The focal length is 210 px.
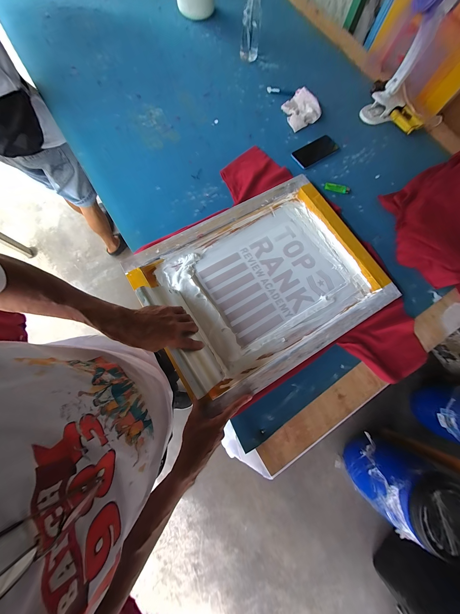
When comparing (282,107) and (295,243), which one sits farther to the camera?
(282,107)

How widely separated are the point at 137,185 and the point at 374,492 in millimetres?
1643

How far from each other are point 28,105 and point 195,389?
1093 millimetres

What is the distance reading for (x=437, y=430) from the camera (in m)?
1.237

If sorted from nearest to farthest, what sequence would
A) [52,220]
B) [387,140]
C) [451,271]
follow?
[451,271]
[387,140]
[52,220]

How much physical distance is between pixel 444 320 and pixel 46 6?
1827mm

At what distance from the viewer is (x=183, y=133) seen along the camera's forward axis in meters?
0.705

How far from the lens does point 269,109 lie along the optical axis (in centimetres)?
76.0

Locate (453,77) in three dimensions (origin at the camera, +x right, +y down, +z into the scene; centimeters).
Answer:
(82.4, -84.3, 75.6)

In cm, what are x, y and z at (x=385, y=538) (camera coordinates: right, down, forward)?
(93.3, 138.7, 123.1)

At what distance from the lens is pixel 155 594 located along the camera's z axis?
1.134m

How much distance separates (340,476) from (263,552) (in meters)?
0.628

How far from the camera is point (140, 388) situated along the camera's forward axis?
34.7 centimetres

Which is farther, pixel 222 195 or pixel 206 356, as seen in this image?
pixel 222 195

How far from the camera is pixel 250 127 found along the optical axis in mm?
732

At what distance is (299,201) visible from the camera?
0.653 meters

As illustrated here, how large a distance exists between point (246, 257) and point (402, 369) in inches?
20.01

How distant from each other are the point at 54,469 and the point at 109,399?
103mm

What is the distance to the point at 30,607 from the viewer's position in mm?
142

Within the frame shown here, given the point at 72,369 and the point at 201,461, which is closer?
the point at 72,369

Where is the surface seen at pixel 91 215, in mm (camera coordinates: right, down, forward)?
(-803, -527, 1187)

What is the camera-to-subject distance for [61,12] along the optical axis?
31.89 inches

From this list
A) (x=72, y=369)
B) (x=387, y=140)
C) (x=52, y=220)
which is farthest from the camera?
(x=52, y=220)
